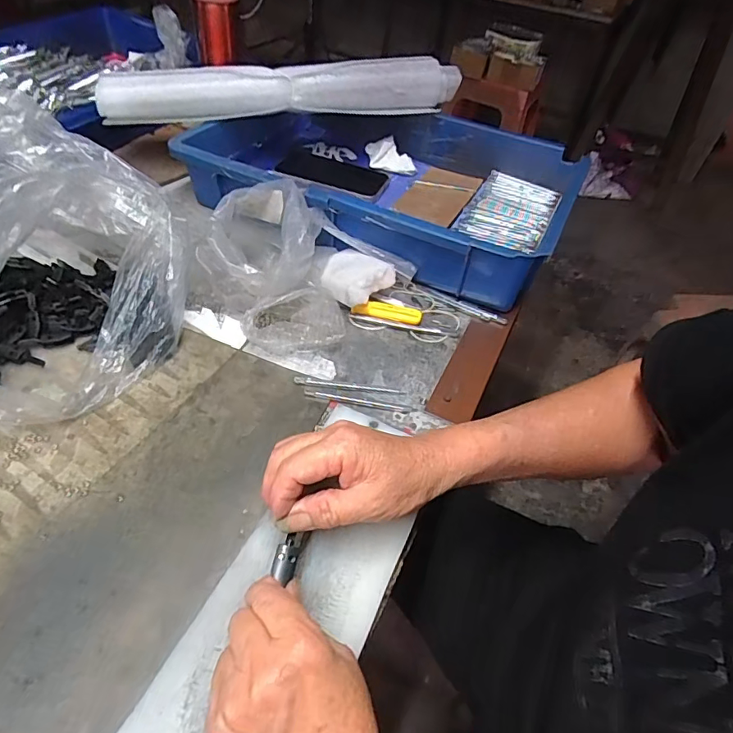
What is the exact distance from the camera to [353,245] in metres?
0.511

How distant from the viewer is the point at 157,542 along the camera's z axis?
1.048 ft

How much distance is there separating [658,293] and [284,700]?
160.3 cm

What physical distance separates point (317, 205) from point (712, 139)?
6.414ft

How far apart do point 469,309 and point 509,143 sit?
273mm

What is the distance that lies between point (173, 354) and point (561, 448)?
32.5 cm

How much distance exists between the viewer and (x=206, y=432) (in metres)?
0.380

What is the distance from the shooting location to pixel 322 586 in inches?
11.90

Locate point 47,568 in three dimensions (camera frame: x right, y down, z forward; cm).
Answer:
(-19.8, 12.5, 30.4)

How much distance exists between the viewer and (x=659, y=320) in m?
0.889

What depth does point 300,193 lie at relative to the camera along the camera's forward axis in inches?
19.19

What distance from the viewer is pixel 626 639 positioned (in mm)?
227

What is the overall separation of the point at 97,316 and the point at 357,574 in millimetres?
317

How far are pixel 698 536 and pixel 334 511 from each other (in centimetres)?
18.1

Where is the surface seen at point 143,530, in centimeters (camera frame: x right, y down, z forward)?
(-14.8, 10.8, 32.4)

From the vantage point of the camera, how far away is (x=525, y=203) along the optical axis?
24.73 inches

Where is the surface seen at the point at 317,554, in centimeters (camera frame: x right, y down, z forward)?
(-3.1, 12.1, 31.5)

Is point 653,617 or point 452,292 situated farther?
point 452,292

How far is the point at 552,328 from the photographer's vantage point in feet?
4.622

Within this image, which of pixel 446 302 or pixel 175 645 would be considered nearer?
pixel 175 645

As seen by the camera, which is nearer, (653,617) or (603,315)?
(653,617)

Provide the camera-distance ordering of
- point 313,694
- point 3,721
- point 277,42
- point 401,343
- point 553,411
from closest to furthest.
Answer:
point 313,694
point 3,721
point 553,411
point 401,343
point 277,42

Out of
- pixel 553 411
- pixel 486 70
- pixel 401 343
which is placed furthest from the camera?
pixel 486 70
